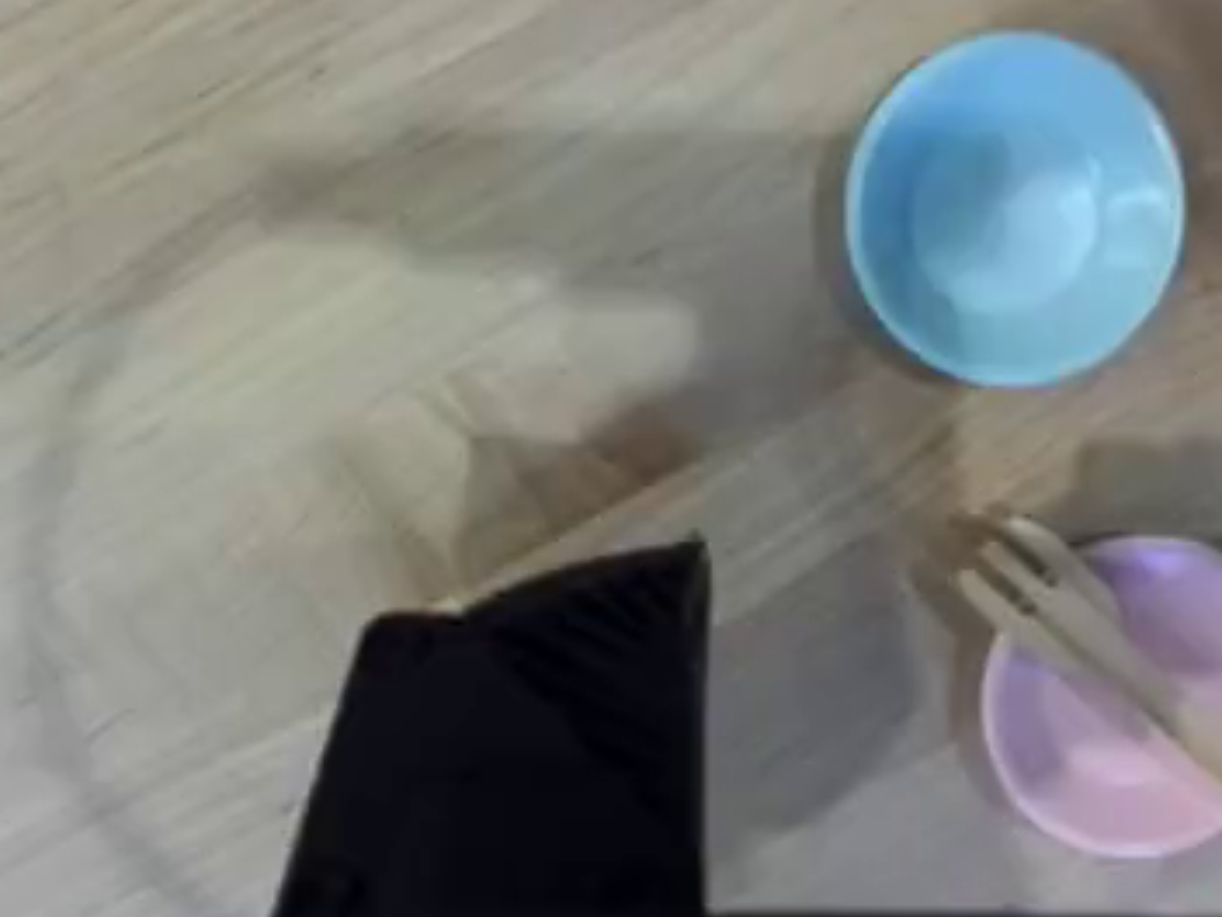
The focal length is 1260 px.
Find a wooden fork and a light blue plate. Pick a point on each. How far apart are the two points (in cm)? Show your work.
Wooden fork: at (1136, 682), depth ~ 30.3 cm
Light blue plate: at (1011, 206), depth ~ 29.7 cm
Difference in the image plane ~ 11.7 cm
Depth difference = 30.3 - 29.7 = 0.6 cm
Distance = sqrt(difference in the image plane**2 + depth difference**2) = sqrt(11.7**2 + 0.6**2) = 11.7 cm
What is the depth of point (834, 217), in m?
0.30
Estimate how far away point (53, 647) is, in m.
0.29
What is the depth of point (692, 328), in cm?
29.8
